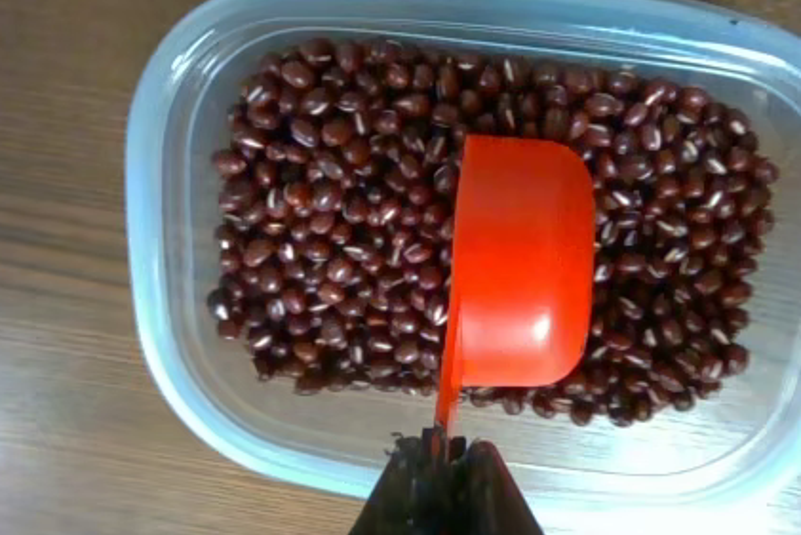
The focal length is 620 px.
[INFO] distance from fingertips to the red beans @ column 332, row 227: 76 mm
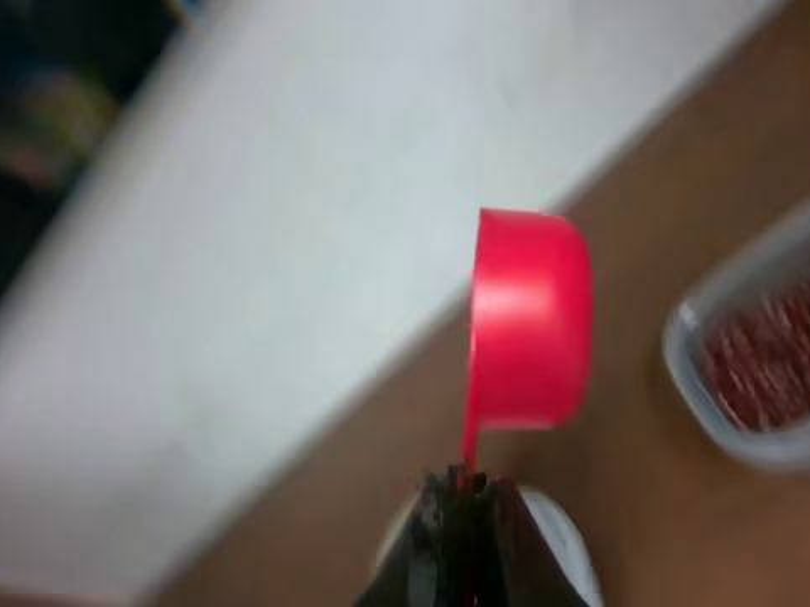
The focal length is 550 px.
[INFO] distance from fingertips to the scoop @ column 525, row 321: 33 mm
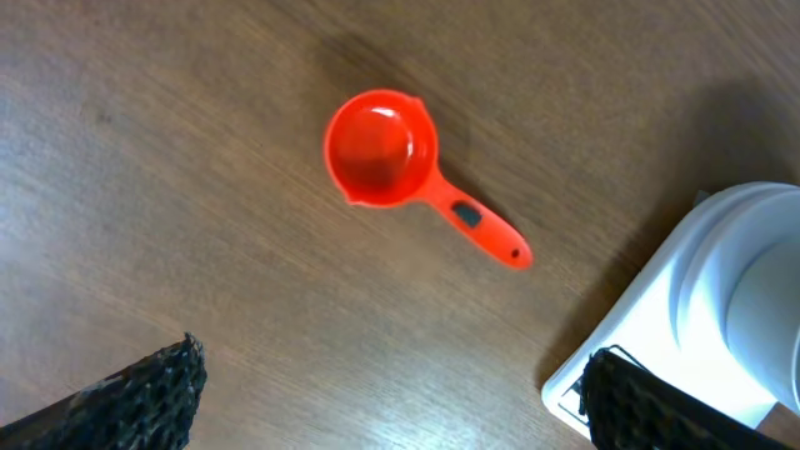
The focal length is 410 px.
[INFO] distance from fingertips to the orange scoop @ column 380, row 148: 153 mm
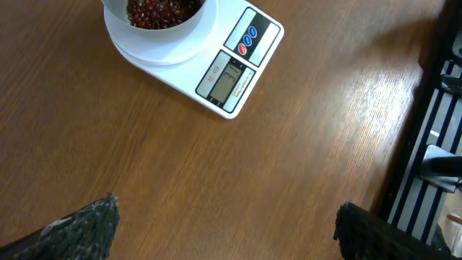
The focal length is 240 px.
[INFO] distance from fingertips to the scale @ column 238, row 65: 244 mm
